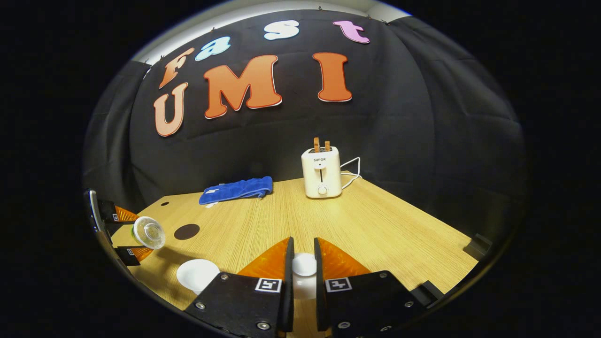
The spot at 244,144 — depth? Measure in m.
about 0.647 meters
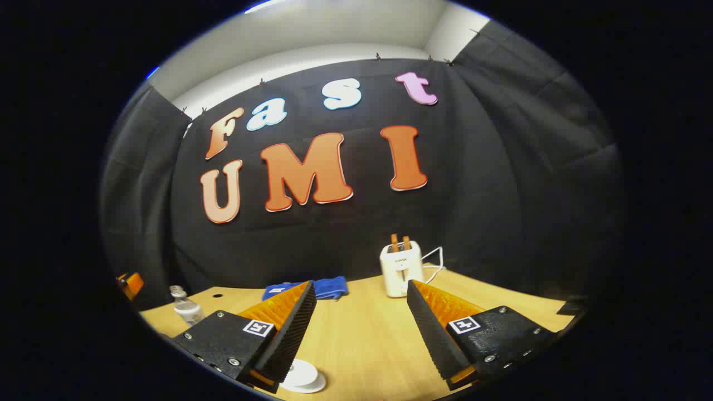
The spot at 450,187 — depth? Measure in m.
about 0.711 meters
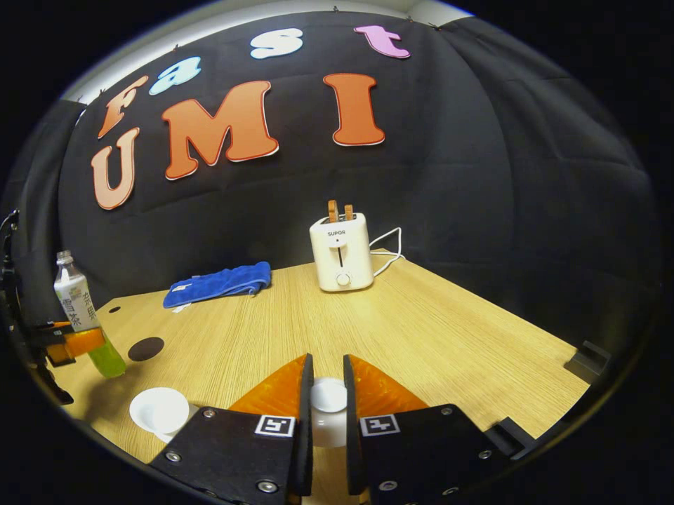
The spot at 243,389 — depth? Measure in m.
about 0.217 meters
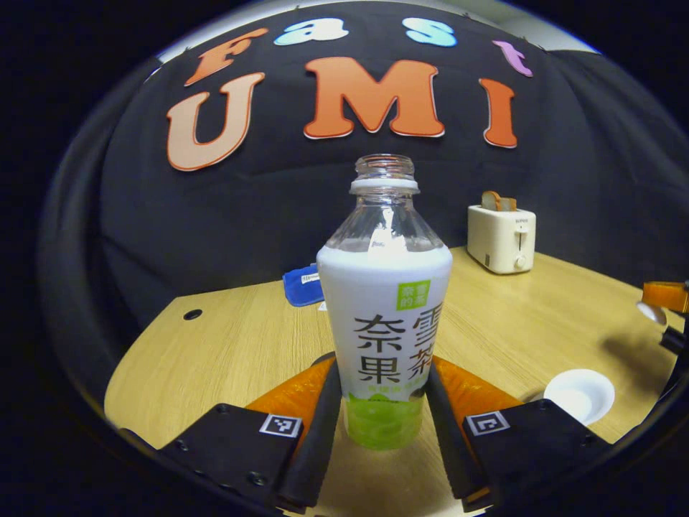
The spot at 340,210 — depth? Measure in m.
about 0.603 meters
